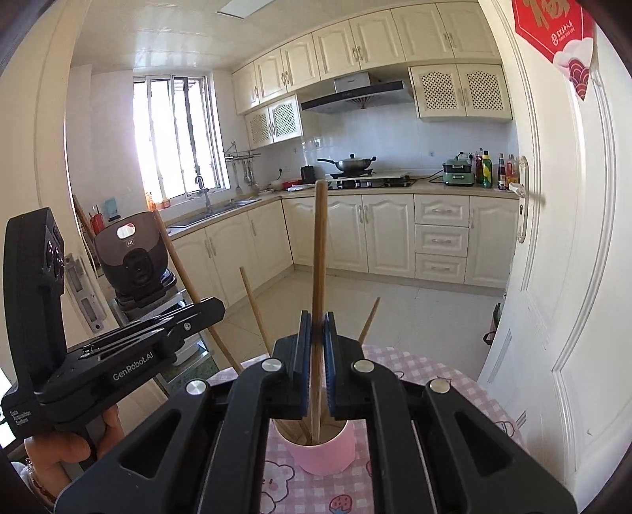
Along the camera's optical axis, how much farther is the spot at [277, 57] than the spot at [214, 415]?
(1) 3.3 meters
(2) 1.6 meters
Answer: 2
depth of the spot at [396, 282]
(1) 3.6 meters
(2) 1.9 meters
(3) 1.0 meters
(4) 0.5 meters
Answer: 2
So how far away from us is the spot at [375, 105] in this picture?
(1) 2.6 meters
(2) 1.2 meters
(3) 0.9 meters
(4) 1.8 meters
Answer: 4
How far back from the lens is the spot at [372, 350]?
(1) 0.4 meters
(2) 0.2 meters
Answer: 1
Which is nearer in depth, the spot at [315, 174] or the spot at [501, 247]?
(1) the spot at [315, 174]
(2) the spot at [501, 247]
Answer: 2
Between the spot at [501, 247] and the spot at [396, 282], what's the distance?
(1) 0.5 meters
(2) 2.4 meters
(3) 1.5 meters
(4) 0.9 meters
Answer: 4
